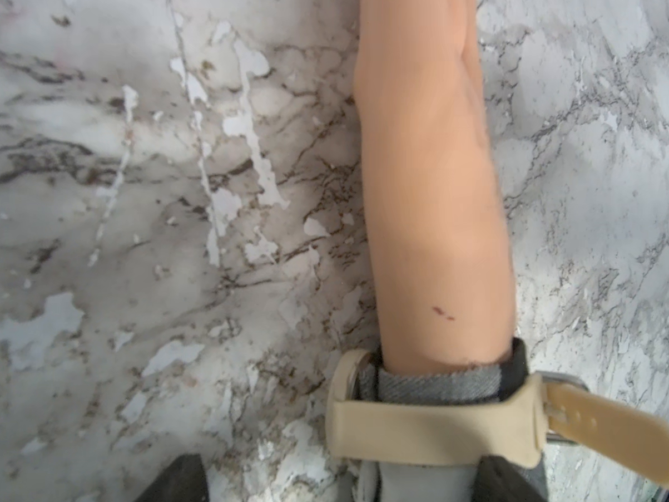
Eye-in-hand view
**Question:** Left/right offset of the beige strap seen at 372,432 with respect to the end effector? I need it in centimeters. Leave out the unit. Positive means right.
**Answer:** +1.0

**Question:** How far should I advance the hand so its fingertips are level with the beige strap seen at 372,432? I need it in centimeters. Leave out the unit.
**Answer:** 0.5

